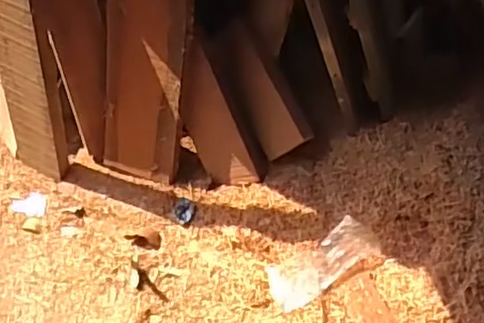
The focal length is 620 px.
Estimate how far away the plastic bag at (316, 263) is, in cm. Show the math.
Edges: (271, 295), (371, 230)
True span ≈ 24.1 cm
Apparent span = √((371 - 271)² + (295 - 230)²) = 119 px
Depth = focal length · true span / apparent span = 620 · 24.1 / 119 = 125.6 cm
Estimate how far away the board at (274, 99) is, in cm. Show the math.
Edges: (226, 30), (293, 149)
True span ≈ 31.1 cm
Apparent span = √((293 - 226)² + (149 - 30)²) = 137 px
Depth = focal length · true span / apparent span = 620 · 31.1 / 137 = 140.7 cm
